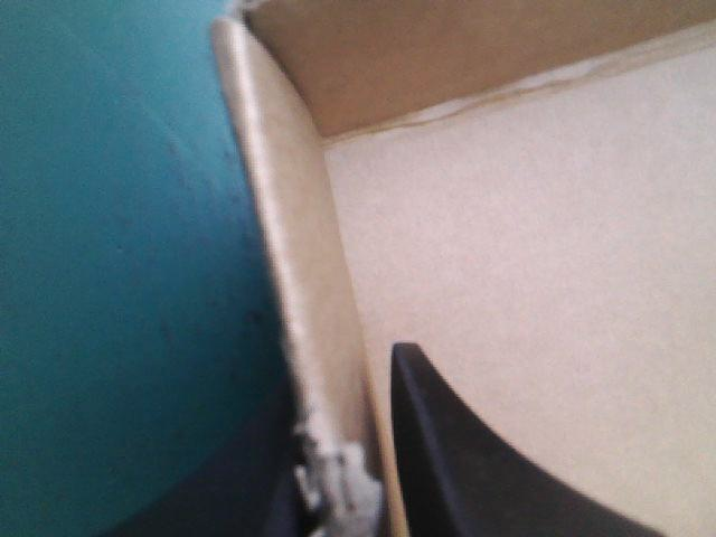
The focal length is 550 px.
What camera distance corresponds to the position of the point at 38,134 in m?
0.163

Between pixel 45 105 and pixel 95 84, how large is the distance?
16 mm

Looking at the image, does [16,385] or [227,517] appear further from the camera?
[16,385]

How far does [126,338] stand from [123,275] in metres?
0.018

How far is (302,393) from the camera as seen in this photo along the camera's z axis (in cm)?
9.0

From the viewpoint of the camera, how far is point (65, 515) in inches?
6.38

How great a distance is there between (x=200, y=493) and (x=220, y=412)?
103mm

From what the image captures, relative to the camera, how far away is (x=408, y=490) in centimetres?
9.8

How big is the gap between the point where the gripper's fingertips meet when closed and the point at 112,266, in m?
0.088

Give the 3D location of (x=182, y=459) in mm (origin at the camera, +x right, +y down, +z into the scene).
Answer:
(-50, 64, 164)

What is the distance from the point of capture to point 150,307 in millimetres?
164

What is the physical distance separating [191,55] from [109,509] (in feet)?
0.445

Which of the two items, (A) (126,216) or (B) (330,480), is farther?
(A) (126,216)

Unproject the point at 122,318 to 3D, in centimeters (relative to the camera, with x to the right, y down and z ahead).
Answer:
(-6.8, 2.3, 16.3)

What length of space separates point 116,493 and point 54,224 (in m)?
0.081

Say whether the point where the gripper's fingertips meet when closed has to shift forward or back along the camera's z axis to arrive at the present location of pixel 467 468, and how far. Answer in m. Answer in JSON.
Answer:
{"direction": "back", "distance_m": 0.048}

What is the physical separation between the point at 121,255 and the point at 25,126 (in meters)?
0.046

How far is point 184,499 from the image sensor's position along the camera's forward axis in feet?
0.217

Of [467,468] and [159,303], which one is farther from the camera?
[159,303]

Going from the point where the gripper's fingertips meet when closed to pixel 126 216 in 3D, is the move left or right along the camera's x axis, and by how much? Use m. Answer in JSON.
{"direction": "left", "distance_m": 0.068}

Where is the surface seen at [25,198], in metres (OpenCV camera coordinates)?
(-0.095, -0.012, 0.162)

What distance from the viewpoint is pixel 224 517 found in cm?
6.2

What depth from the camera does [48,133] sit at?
16.3 centimetres

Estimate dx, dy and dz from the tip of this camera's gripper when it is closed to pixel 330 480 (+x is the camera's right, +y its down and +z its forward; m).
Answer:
(-0.005, 0.005, -0.036)

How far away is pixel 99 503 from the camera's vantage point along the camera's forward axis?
0.534 feet
